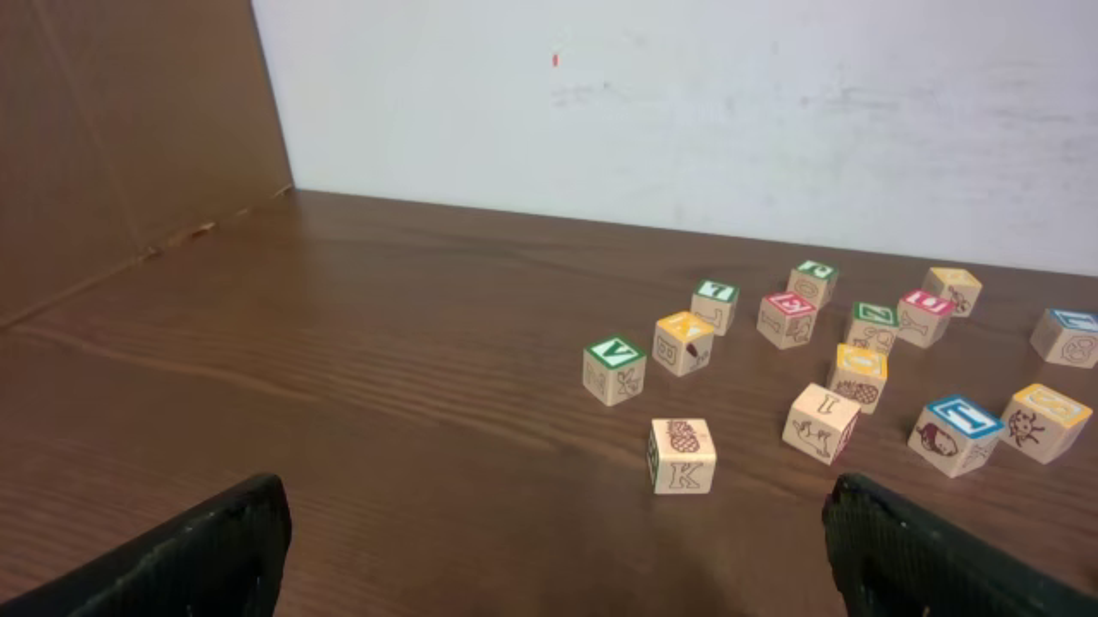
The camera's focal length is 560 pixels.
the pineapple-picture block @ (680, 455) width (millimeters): 34
